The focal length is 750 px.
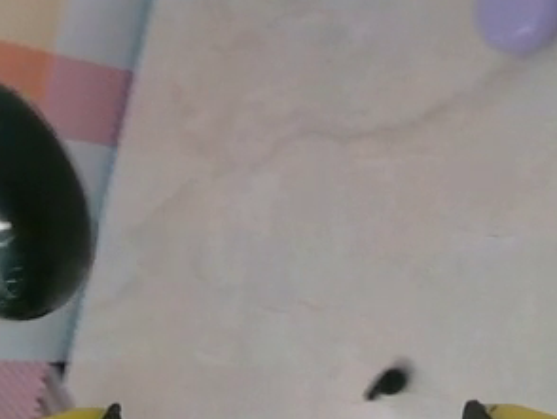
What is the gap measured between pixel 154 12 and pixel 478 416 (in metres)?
0.72

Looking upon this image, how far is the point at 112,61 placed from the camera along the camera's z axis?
817mm

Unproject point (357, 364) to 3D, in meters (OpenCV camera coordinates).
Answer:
(0.044, 0.087, 0.425)

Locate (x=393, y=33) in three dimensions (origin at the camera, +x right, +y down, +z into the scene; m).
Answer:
(0.068, -0.104, 0.433)

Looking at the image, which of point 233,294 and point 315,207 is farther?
point 233,294

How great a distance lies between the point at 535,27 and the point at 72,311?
67.8 centimetres

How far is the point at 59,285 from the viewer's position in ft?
0.47

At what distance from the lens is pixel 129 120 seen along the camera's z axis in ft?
2.52

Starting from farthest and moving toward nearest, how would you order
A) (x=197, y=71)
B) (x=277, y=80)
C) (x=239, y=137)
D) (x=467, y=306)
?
(x=197, y=71) → (x=239, y=137) → (x=277, y=80) → (x=467, y=306)

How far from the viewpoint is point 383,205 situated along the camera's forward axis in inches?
16.62

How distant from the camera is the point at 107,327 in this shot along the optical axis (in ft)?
2.44

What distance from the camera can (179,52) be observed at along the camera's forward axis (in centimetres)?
68.8

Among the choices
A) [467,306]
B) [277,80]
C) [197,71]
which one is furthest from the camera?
[197,71]

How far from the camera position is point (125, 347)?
0.70 metres

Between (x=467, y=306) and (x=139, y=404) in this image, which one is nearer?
(x=467, y=306)

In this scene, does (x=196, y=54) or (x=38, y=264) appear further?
(x=196, y=54)

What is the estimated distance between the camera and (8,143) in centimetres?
13.3

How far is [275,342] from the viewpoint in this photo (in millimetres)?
495

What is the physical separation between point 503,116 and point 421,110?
0.06 meters

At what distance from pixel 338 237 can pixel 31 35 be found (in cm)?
47.2

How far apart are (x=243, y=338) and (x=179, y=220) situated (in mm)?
149

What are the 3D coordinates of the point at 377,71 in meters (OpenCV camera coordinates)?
(0.059, -0.083, 0.441)

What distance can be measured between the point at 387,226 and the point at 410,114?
64 millimetres
